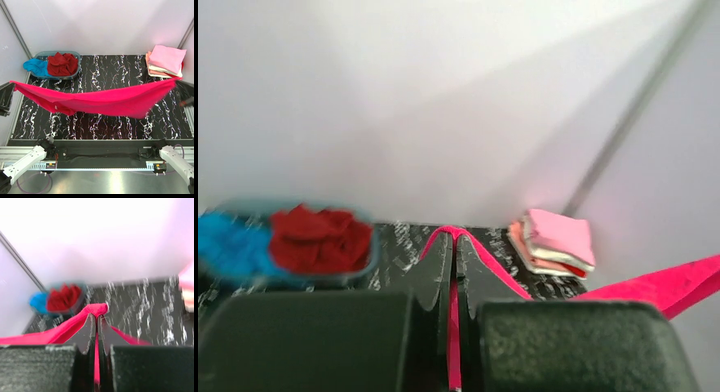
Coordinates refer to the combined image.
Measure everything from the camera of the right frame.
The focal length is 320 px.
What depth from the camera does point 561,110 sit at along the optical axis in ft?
3.13

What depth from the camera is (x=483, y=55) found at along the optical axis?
2.527ft

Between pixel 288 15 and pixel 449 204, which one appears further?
pixel 449 204

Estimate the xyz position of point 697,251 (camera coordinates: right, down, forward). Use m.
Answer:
(0.629, 0.138, 0.833)

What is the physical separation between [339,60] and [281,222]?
1.248 ft

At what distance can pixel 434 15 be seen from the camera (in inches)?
26.73

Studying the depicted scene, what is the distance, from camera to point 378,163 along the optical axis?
0.86m

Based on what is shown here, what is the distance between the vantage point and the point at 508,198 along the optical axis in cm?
112.1

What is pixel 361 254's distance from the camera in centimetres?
75.7

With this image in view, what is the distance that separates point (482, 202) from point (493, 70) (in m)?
0.44

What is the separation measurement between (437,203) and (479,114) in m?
0.31

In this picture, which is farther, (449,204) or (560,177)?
(560,177)

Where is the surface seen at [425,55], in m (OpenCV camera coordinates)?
(-0.079, -0.330, 0.727)

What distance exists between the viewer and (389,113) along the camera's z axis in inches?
30.97

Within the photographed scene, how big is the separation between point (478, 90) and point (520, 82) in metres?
0.12

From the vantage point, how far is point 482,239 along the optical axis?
3.611ft

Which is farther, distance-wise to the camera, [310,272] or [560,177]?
[560,177]

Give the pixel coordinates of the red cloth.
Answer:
[455,232]
